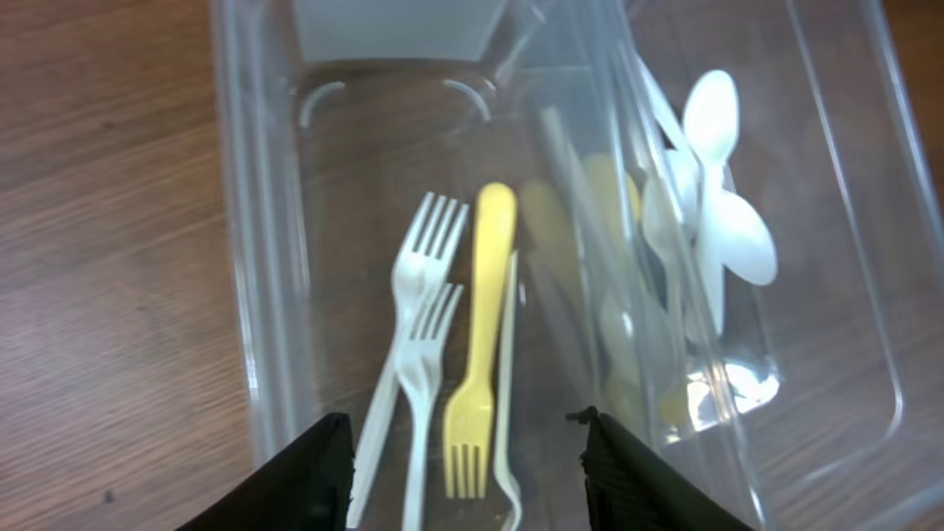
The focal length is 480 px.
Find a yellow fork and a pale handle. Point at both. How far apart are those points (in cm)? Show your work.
Yellow fork: pixel (469, 410), depth: about 25.0 cm
Pale handle: pixel (496, 214), depth: about 25.8 cm
Gap in the image plane: about 10.4 cm
Depth gap = 25.8 - 25.0 = 0.8 cm
Straight-line distance = sqrt(gap in the image plane^2 + depth gap^2) = sqrt(10.4^2 + 0.8^2) = 10.4 cm
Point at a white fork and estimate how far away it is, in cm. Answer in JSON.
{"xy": [431, 244], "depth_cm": 25.6}
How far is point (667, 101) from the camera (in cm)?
28.6
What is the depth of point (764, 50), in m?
0.32
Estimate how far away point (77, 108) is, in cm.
22.3
